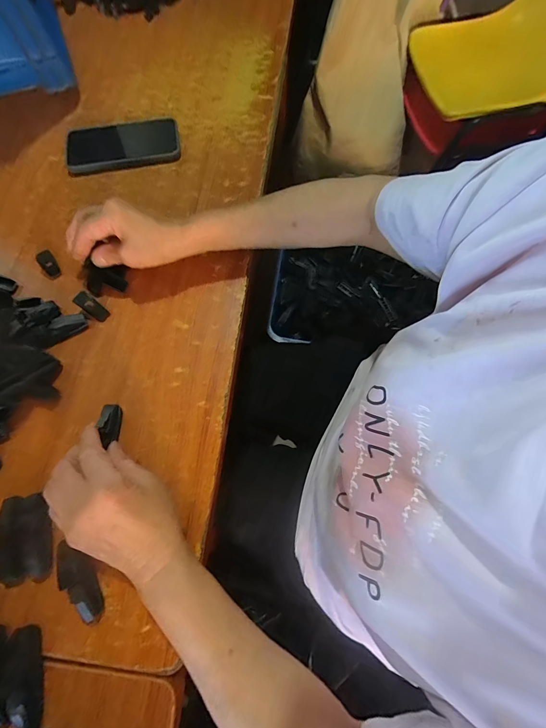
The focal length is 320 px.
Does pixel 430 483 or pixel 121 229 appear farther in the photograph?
pixel 121 229

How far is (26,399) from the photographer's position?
35.6 centimetres

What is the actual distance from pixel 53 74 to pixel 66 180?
171mm

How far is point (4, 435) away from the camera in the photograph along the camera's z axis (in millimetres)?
348

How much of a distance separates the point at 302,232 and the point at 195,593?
36.8cm

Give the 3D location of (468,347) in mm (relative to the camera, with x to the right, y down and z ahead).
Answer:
(137, -12, 227)

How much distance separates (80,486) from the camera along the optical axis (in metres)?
0.270

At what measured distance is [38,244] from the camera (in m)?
0.437

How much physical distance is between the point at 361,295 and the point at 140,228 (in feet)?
1.860

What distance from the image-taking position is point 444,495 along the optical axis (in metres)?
0.217

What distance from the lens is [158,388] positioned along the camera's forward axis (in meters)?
0.363

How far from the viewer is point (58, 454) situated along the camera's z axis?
34.4cm

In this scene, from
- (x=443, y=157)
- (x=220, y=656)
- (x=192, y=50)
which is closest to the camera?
(x=220, y=656)

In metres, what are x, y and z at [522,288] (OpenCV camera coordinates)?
(0.155, -0.047, 0.201)

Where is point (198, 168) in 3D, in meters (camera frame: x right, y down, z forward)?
(-0.108, -0.283, 0.469)

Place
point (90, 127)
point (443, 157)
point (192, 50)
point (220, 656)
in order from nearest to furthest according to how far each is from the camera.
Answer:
point (220, 656), point (90, 127), point (192, 50), point (443, 157)

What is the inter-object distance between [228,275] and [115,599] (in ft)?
1.193

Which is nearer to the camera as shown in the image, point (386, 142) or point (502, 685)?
point (502, 685)

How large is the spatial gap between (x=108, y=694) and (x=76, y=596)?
8.4cm

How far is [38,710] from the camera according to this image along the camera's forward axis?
26.9 centimetres

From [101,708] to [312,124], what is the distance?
1204 millimetres

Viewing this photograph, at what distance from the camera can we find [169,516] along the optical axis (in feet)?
0.948

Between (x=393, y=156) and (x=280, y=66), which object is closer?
(x=280, y=66)
